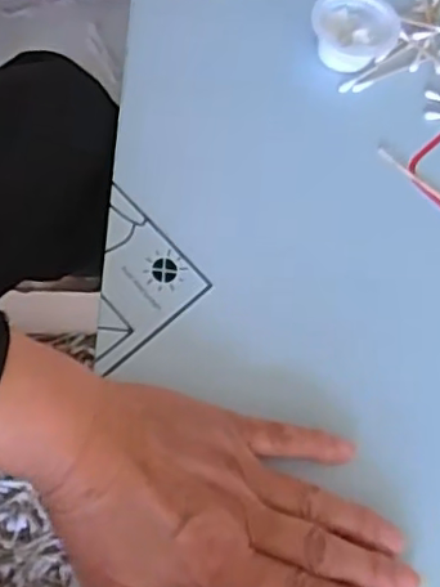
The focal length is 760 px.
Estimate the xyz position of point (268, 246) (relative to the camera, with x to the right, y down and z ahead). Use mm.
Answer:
(27, -28, 434)

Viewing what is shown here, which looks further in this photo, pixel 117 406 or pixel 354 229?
pixel 354 229

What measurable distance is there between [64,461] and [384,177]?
25.1 centimetres

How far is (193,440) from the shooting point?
1.186 feet

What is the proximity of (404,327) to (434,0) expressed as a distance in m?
0.234

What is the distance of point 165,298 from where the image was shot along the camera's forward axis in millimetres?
415

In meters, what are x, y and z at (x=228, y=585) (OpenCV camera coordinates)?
(0.002, 0.120, 0.347)

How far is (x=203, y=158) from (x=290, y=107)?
0.066 m

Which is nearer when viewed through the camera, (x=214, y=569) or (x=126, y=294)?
(x=214, y=569)

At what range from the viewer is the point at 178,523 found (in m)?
0.341

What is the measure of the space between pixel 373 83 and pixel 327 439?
22.5cm

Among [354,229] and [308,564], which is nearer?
[308,564]

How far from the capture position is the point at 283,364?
409 millimetres

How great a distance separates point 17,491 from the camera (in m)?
0.712

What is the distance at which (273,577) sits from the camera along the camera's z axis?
356 millimetres

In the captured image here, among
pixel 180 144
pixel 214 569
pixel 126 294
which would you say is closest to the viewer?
pixel 214 569

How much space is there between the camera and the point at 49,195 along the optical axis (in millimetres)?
439

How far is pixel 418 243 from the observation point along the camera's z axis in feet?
1.453

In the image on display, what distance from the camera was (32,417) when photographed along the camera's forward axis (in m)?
0.319

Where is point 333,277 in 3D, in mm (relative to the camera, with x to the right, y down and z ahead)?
(62, -10, 428)

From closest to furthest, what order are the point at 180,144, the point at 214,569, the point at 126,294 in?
the point at 214,569, the point at 126,294, the point at 180,144

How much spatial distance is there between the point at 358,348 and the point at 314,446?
2.30 inches

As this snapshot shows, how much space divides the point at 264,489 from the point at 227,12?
29.9 centimetres
